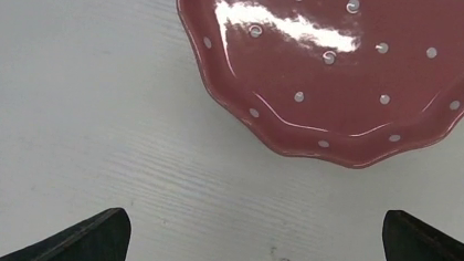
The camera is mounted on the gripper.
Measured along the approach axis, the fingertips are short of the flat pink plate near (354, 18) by 147mm.
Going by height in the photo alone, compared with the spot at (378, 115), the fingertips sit lower.
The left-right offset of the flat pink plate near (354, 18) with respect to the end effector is 53mm right.
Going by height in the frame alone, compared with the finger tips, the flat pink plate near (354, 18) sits higher.
